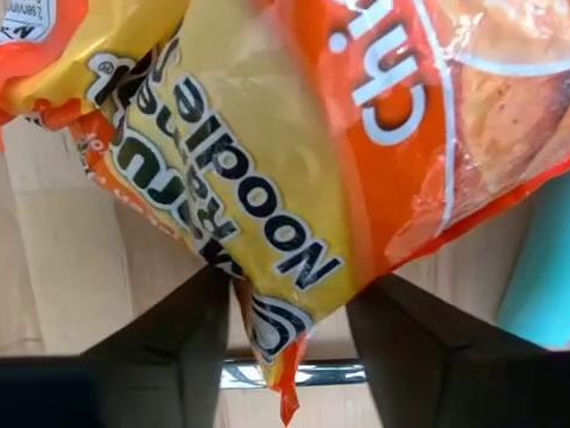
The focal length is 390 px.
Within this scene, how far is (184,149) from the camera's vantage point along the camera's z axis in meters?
0.063

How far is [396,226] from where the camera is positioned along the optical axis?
6.4 cm

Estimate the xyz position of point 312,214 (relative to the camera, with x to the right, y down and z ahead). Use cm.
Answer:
(0.4, 0.0, 6.4)

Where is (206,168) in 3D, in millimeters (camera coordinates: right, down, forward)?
(-13, -7, 63)

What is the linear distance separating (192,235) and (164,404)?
32 millimetres

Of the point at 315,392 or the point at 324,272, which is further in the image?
the point at 315,392

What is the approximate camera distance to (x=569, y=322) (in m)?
0.108

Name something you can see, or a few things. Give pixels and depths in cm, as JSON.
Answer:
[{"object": "noodle packet", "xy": [295, 155], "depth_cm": 6.0}]

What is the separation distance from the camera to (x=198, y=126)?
6.0cm

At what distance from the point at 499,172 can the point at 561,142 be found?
0.013m

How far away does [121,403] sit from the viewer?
3.9 centimetres

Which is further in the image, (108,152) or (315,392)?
(315,392)

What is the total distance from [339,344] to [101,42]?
105 mm

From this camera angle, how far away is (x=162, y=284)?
11.8 centimetres

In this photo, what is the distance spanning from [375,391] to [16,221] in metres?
0.114

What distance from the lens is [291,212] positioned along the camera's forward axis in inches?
2.51

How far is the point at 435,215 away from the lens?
0.064 m
